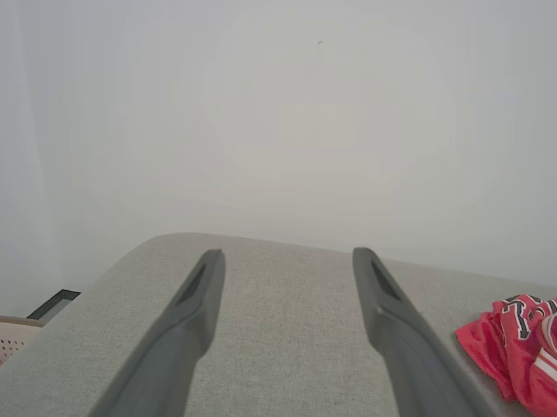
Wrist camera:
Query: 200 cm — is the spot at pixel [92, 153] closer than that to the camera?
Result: yes
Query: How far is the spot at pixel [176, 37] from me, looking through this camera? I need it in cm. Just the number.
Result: 56.0
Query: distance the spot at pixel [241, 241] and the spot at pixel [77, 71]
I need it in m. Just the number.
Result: 0.455
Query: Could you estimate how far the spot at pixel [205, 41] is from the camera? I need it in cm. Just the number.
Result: 55.7
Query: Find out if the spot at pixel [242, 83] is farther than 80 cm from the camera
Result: no
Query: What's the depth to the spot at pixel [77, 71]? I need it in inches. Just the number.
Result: 24.0
